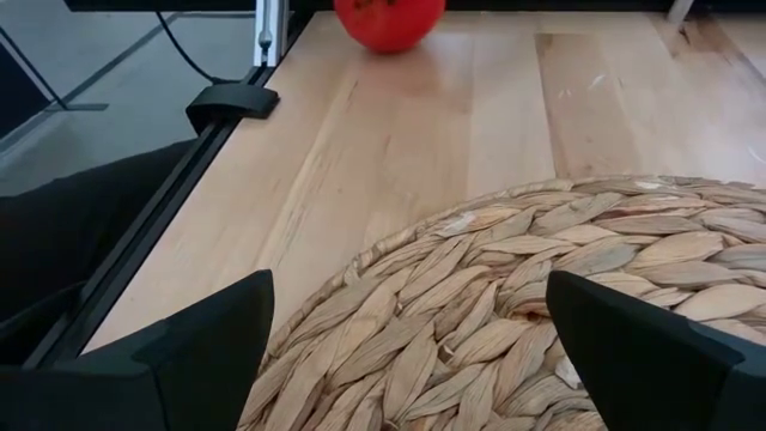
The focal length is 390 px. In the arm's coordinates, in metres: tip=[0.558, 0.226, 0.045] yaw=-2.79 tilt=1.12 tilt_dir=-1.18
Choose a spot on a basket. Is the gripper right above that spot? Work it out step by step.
Basket: at (419, 347)
Where the gripper would land: (420, 342)
Offset right in the picture ~ 0.000 m
Offset up in the picture ~ -0.002 m
Picture right, in the arm's axes = (cos(yaw), sin(yaw)) = (cos(-2.79), sin(-2.79)) = (-0.939, -0.344)
Picture up, in the arm's axes = (-sin(yaw), cos(yaw)) = (0.344, -0.939)
Move = offset right * picture right + offset up * picture up = 0.000 * (-0.939, -0.344) + (-0.002) * (0.344, -0.939) = (-0.001, 0.002) m
Target = tip + move = (0.558, 0.226) + (-0.001, 0.002) = (0.557, 0.228) m
Distance to move = sqrt((-0.001)**2 + 0.002**2) = 0.002 m
Lined up (within 0.02 m)? 0.002 < 0.02, so yes
